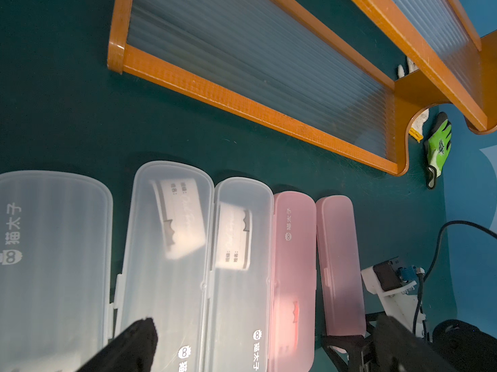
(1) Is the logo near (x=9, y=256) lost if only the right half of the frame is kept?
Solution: Yes
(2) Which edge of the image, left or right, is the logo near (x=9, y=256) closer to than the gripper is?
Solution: Left
